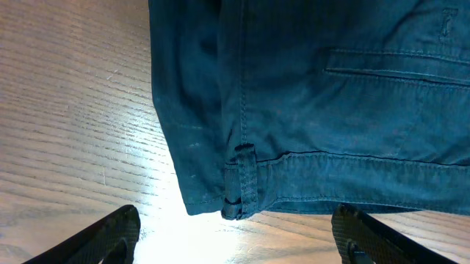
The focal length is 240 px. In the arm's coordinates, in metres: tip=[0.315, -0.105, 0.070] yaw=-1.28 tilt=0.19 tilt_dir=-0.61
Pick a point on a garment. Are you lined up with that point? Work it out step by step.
Garment: pixel (311, 89)
Spot straight below the gripper: (221, 151)
Error right in the image ≈ 0.057 m
Error up in the image ≈ 0.040 m
Image right, in the arm's axes = (cos(yaw), sin(yaw)) = (cos(-1.28), sin(-1.28)) = (0.287, -0.958)
Image up, in the arm's axes = (-sin(yaw), cos(yaw)) = (0.958, 0.287)
Move = error right * image right + error up * image up = 0.057 * (0.287, -0.958) + 0.040 * (0.958, 0.287) = (0.055, -0.043) m
Goal = tip + move = (0.315, -0.105) + (0.055, -0.043) = (0.370, -0.148) m
Distance to move = sqrt(0.055^2 + (-0.043)^2) = 0.070 m
Lined up (within 0.02 m)? 0.070 >= 0.02, so no
